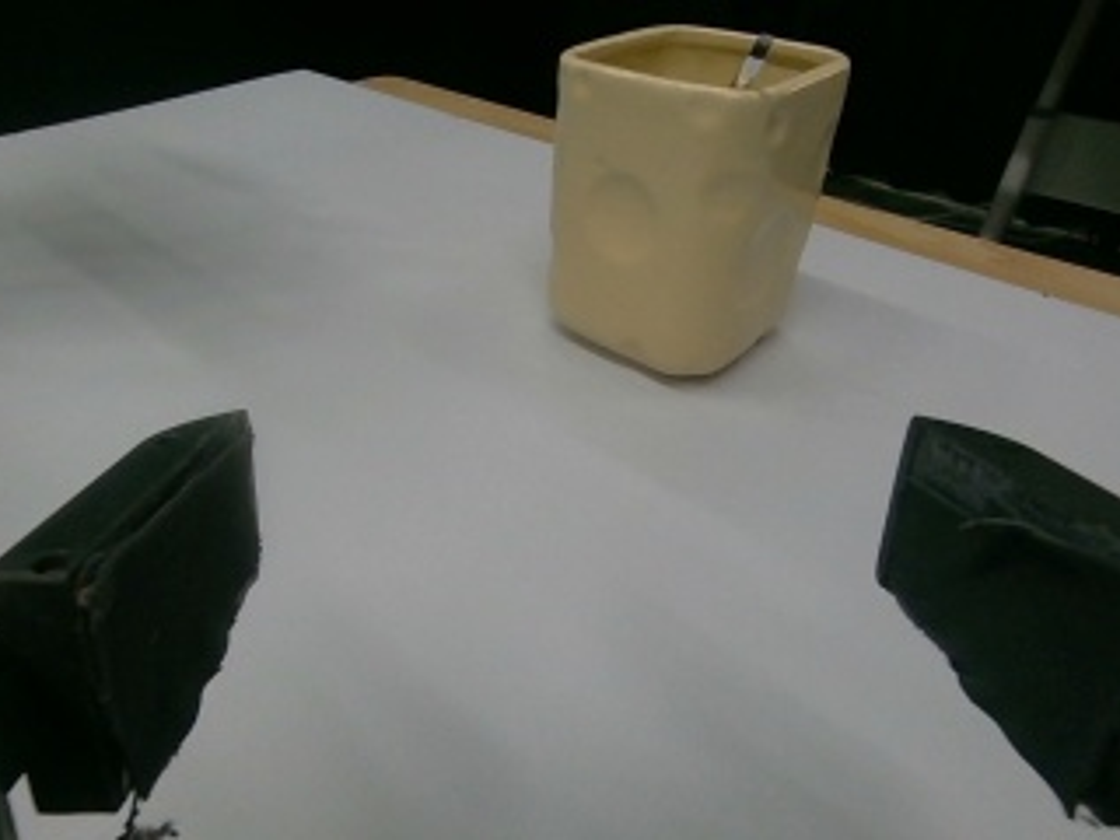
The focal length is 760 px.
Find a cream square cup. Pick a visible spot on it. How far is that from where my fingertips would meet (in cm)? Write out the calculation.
Where the fingertips would meet: pixel (551, 478), depth ≈ 11.2 cm
Cream square cup: pixel (691, 155), depth ≈ 24.0 cm
Ahead = object depth - fingertip depth = 24.0 - 11.2 = 12.8 cm
Right of the fingertips ≈ 5.5 cm
Down from the fingertips ≈ -9.3 cm
Total distance = √(ahead² + right² + down²) = √(12.8² + 5.5² + (-9.3)²) = 16.8 cm
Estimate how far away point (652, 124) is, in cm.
24.3
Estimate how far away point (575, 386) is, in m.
0.298
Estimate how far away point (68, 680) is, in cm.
6.4
